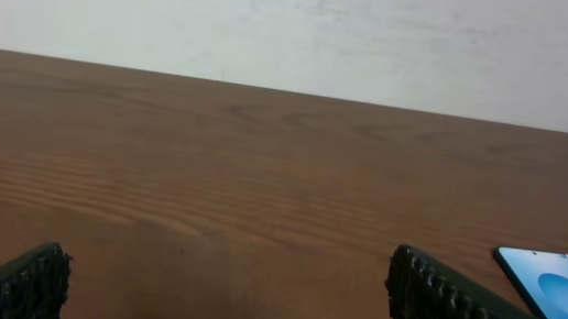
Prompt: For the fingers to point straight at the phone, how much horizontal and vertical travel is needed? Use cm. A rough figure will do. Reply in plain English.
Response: I'd say 28 cm to the right and 18 cm down.

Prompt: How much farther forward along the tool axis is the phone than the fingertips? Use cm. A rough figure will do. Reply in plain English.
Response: 16 cm forward.

